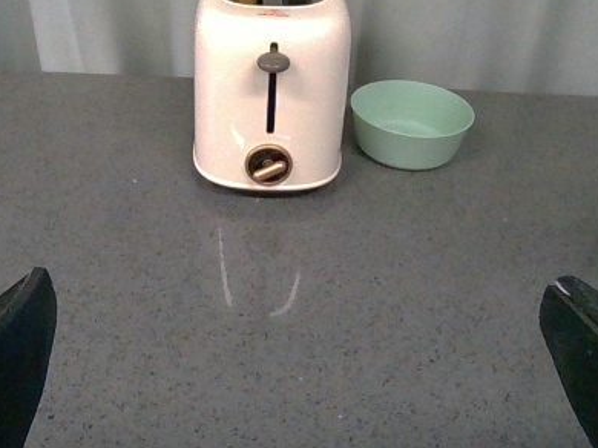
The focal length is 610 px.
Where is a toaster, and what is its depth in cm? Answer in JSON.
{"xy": [272, 57], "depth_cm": 45.0}
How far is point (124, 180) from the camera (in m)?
0.570
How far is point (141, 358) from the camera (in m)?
0.392
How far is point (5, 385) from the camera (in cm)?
8.3
